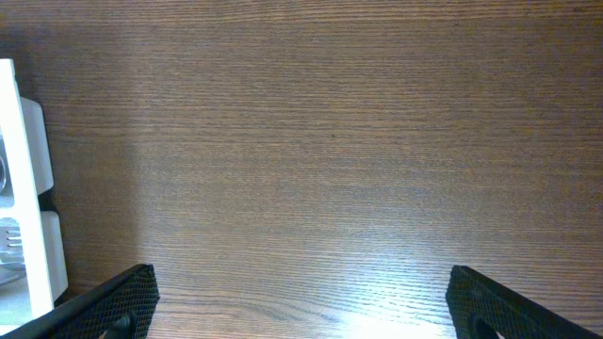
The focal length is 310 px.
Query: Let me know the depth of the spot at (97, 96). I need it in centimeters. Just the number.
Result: 27.6
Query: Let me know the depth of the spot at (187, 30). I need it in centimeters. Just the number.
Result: 26.4
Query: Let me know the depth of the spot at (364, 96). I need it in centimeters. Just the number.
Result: 26.2
